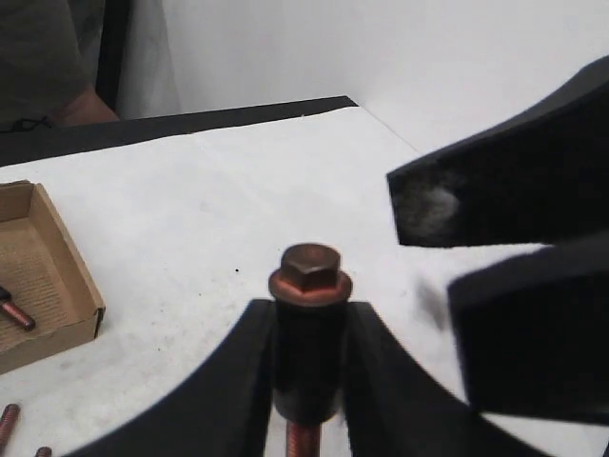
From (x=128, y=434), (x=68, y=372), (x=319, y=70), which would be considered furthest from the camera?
(x=319, y=70)

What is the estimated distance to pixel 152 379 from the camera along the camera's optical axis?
37.3 centimetres

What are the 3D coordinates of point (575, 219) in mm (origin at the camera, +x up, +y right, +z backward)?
(-3, 72, -126)

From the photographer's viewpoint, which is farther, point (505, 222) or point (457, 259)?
point (457, 259)

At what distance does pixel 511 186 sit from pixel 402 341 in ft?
1.32

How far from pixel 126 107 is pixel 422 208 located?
1654mm

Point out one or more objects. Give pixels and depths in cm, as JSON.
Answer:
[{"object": "sleeve", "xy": [307, 367], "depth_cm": 11.0}, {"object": "bolt", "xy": [309, 272], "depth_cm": 10.7}]

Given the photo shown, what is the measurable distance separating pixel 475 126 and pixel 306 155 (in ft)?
0.94

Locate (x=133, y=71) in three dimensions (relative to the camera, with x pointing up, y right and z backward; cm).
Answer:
(43.4, -54.7, -150.6)

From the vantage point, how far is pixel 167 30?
4.272 feet

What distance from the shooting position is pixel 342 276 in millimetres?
115

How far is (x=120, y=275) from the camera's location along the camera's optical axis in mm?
433

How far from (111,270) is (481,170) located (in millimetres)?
389

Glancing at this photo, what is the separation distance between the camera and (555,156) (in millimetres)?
121

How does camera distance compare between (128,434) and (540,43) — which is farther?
(540,43)

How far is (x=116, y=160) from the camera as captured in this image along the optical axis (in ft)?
1.80

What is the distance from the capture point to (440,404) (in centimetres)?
7.3

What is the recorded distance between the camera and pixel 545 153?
0.397ft
